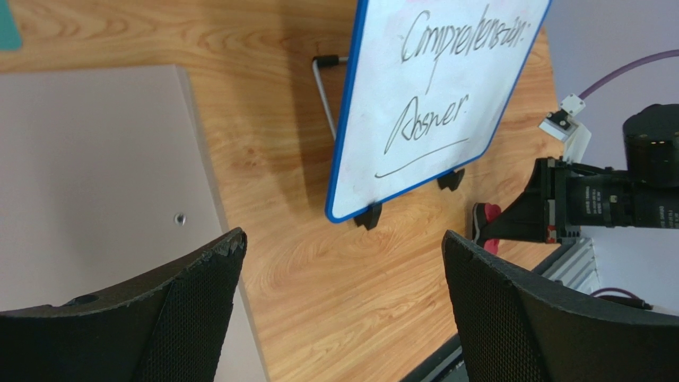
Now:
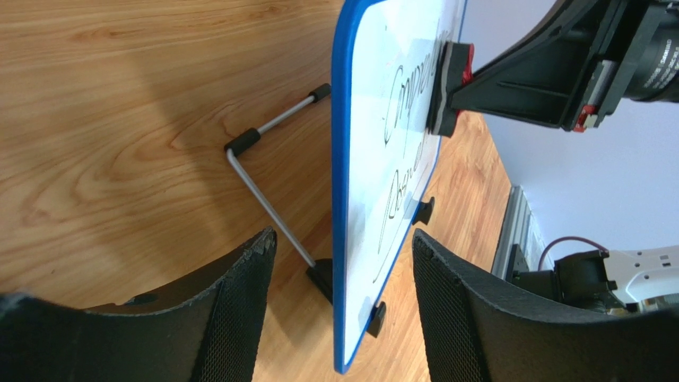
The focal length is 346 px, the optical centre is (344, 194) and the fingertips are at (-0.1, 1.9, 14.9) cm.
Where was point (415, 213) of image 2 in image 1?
[442, 175]
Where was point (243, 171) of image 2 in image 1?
[319, 78]
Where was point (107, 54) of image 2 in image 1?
out of view
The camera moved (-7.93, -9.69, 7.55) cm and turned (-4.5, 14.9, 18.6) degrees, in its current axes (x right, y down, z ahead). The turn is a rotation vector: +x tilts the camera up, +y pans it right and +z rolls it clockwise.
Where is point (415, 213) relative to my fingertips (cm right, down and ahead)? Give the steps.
Same point in image 1: (442, 175)
Lens distortion: small
Corrected for the turn = (442, 175) rotated by (4.5, -14.9, -18.6) degrees = (336, 134)
Shift in x = 336 − 415 = -79 px
Pixels from centre = 336 − 344 = -8 px
Depth = (focal length × move right − pixels from centre × move ahead) ÷ shift = (346 × (-7.93) − (-8) × 7.55) ÷ (-79) = (-2743.78 − (-60.4)) ÷ (-79) = -2683.38 ÷ (-79) = 34.0 cm
Right of the camera = (x − centre x) × depth ÷ focal length = (415 − 344) × 34.0 ÷ 346 = 7.0 cm
Down from the camera = (y − centre y) × depth ÷ focal length = (213 − 194) × 34.0 ÷ 346 = 1.9 cm
From the fingertips = (right, down, depth) − fingertips = (7.0, 1.9, 34.0) − (-0.1, 1.9, 14.9) = (7.1, 0.0, 19.1) cm
Between the fingers? no
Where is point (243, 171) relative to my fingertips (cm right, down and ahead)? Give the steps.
Same point in image 1: (319, 78)
Lens distortion: small
Corrected for the turn = (319, 78) rotated by (4.5, -14.9, -18.6) degrees = (179, 69)
Shift in y = 69 − 171 = -102 px
Pixels from centre = 69 − 194 = -125 px
Depth = (focal length × move down − pixels from centre × move ahead) ÷ shift = (346 × (-9.69) − (-125) × 7.55) ÷ (-102) = (-3352.74 − (-943.75)) ÷ (-102) = -2408.99 ÷ (-102) = 23.6 cm
Right of the camera = (x − centre x) × depth ÷ focal length = (243 − 344) × 23.6 ÷ 346 = -6.9 cm
Down from the camera = (y − centre y) × depth ÷ focal length = (171 − 194) × 23.6 ÷ 346 = -1.6 cm
From the fingertips = (right, down, depth) − fingertips = (-6.9, -1.6, 23.6) − (-0.1, 1.9, 14.9) = (-6.8, -3.5, 8.7) cm
Between the fingers? no
